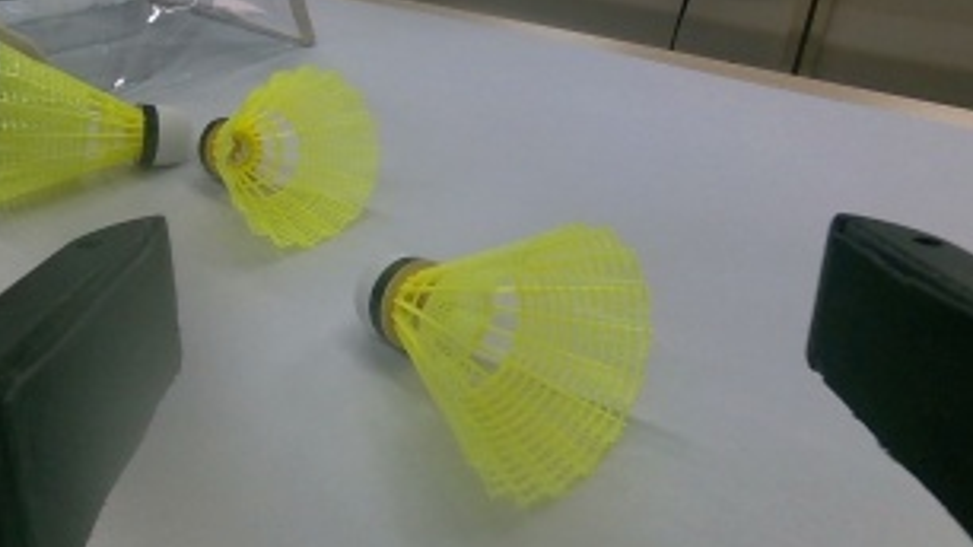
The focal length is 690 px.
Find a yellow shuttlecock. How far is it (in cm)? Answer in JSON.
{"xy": [519, 322], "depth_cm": 19.8}
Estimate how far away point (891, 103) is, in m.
0.438
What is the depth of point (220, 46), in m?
0.453
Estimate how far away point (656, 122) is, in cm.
36.1
